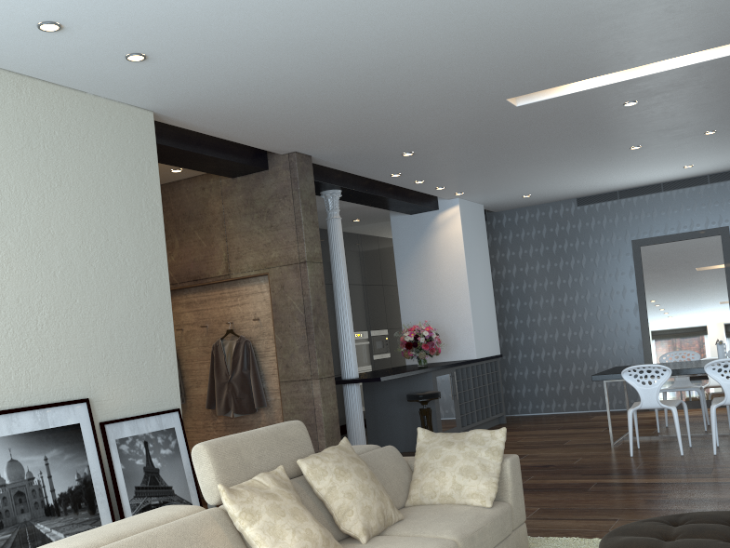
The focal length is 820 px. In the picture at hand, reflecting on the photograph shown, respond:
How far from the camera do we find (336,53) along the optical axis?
4.91 m

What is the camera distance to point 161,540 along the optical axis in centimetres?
292

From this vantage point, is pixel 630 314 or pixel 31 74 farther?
pixel 630 314

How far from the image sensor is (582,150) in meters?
8.50

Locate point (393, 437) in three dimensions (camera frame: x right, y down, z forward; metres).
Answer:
(0.33, 1.89, 9.45)

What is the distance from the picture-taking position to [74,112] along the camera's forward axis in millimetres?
4962

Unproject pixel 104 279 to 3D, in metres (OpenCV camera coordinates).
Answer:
(-1.59, 0.03, 4.98)

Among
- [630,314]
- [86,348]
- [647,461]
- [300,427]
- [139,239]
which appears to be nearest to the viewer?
[300,427]

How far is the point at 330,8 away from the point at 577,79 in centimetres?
243

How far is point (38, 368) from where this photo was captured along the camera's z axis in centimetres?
445

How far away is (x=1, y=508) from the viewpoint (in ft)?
13.2

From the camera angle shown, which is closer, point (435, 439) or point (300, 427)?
point (300, 427)

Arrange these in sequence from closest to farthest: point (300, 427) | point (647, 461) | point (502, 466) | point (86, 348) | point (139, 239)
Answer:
point (300, 427)
point (502, 466)
point (86, 348)
point (139, 239)
point (647, 461)

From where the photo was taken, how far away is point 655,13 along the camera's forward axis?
4869 mm

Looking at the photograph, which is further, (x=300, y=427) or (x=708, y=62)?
(x=708, y=62)

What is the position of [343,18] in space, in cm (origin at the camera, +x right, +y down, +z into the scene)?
(-11, -134, 440)

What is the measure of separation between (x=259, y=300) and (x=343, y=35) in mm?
3309

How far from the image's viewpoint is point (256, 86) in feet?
17.5

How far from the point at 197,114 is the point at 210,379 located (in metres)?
2.76

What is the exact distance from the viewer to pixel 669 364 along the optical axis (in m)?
8.74

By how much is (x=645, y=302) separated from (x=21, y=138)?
28.7 ft

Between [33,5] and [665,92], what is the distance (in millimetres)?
4809

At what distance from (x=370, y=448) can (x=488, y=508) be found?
778mm
